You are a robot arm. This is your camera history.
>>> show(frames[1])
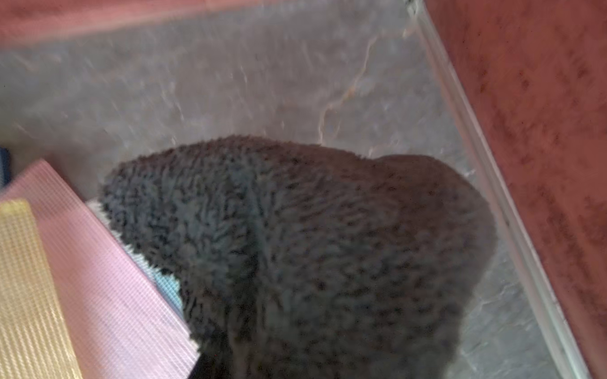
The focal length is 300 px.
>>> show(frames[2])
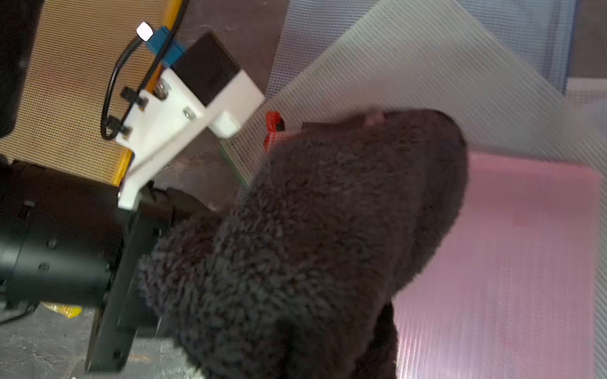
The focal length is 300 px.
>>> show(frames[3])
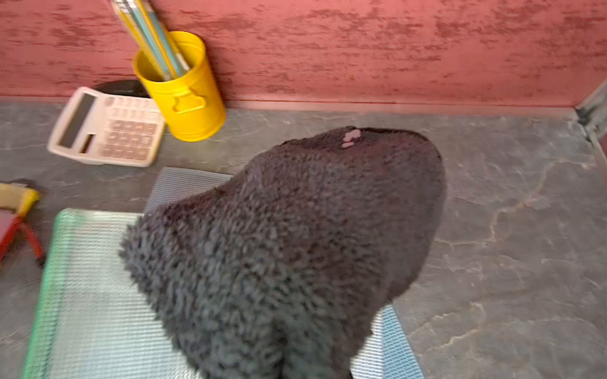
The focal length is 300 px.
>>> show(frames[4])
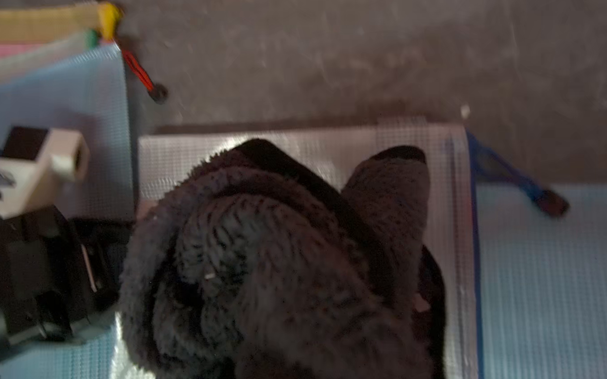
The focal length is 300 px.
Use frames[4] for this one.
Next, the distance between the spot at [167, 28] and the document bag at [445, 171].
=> ~268 mm.
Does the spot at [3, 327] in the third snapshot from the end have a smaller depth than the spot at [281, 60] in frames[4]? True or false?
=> False.
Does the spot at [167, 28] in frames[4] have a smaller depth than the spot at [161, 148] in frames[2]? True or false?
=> False.
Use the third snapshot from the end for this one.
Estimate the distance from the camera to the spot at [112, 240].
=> ~130 mm.
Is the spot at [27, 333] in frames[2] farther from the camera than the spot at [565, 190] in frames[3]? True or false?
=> False.
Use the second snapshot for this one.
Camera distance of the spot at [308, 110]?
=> ~279 mm.
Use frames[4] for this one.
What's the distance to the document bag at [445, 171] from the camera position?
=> ~218 mm.
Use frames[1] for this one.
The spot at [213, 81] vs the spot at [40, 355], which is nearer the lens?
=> The spot at [40, 355].
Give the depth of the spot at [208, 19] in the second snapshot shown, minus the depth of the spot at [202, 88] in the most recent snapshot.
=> 54 mm.
